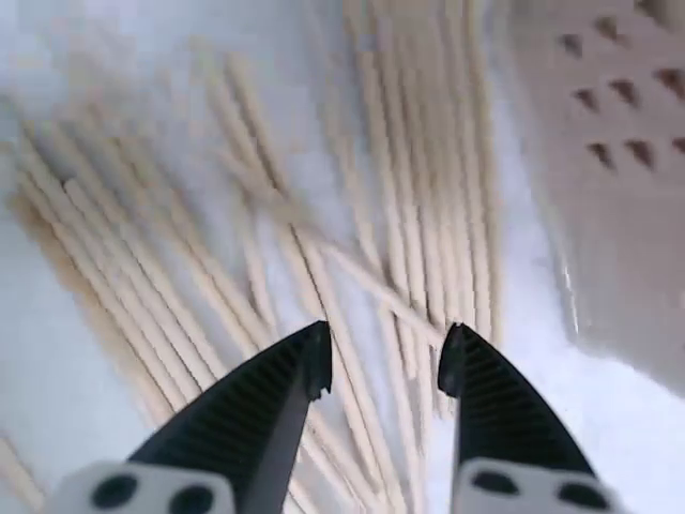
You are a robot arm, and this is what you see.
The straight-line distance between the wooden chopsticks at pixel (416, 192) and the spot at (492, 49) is 6 centimeters.
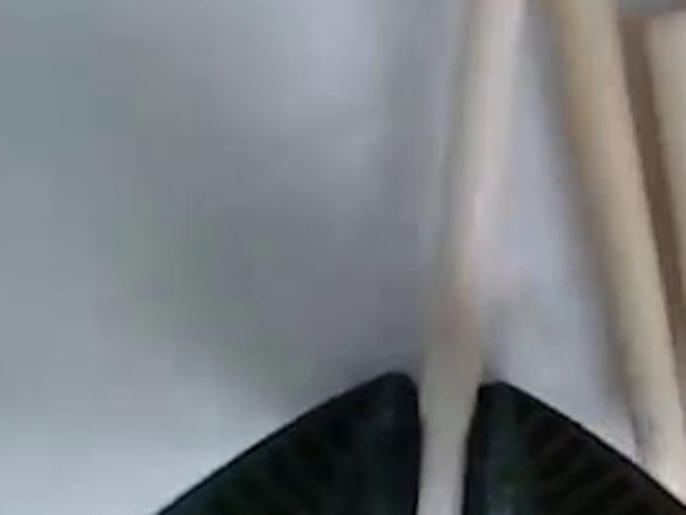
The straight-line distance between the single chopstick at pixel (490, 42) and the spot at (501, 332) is 3 centimeters.
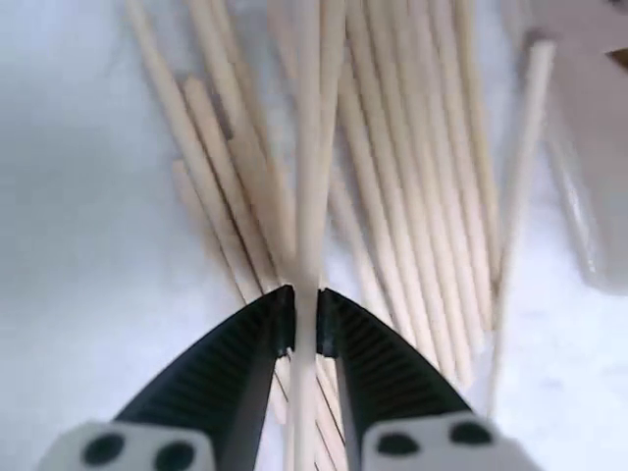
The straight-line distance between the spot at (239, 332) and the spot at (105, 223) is 6 centimeters.
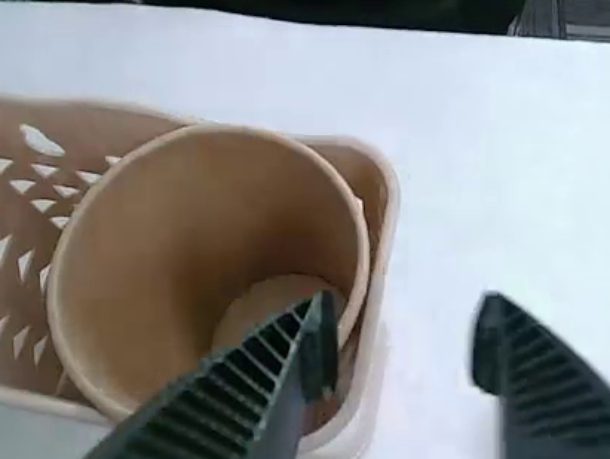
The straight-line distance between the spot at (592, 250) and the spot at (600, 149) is 6 centimeters.
